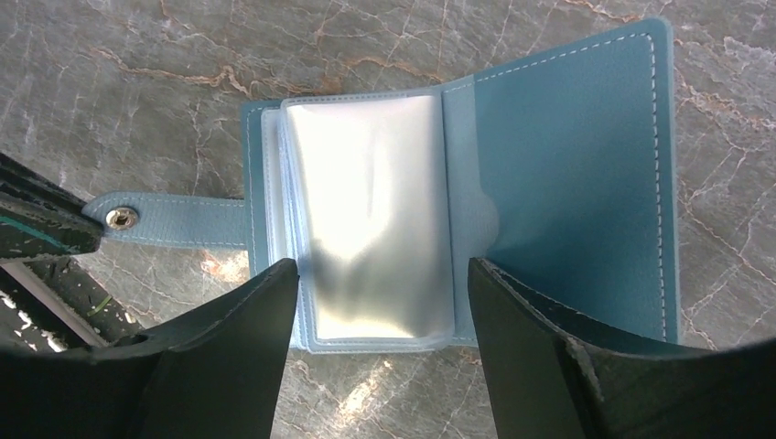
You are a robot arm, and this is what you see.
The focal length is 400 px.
Guess how far the metal snap stud near x=121, y=218 is from the lens.
[A] 3.5 cm
[B] 14.1 cm
[C] 7.0 cm
-> [B] 14.1 cm
Give the lateral move that would center the gripper on the metal snap stud near x=121, y=218.
[A] 9.4 cm to the left
[B] 9.4 cm to the right
-> [A] 9.4 cm to the left
